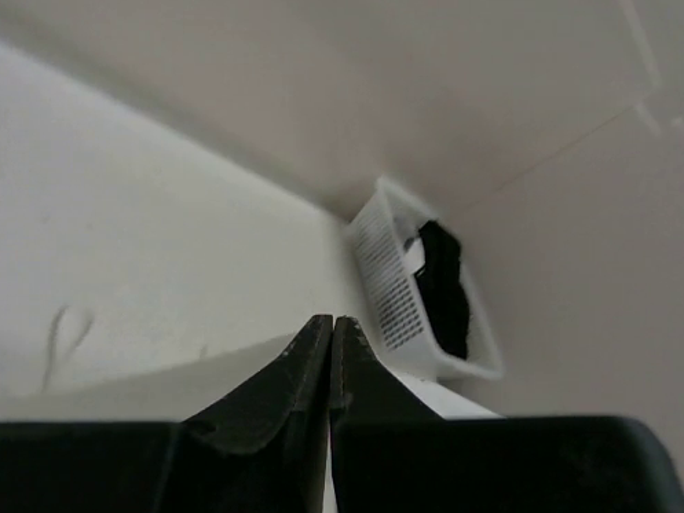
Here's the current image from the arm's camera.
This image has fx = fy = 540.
- How far into the scene is the spot at pixel [662, 279], counting from the camera? In cm, please.
- 80.8 cm
- Which is closer to where the photo was taken from, the spot at pixel [209, 142] or the spot at pixel [79, 293]?
- The spot at pixel [79, 293]
- From where this photo was taken, how far away is the spot at pixel [427, 451]? In cm, please.
- 3.2 cm
- Between the spot at pixel [61, 340] and the spot at pixel [469, 370], which is nearer the lens?
- The spot at pixel [61, 340]
- how far away is the spot at pixel [2, 286] from the camera in this shot
In cm, please.
- 43.2 cm
- Find the real distance, not the image one, between the spot at pixel [427, 451] and the spot at pixel [2, 286]. In cm, please.
- 48.8 cm
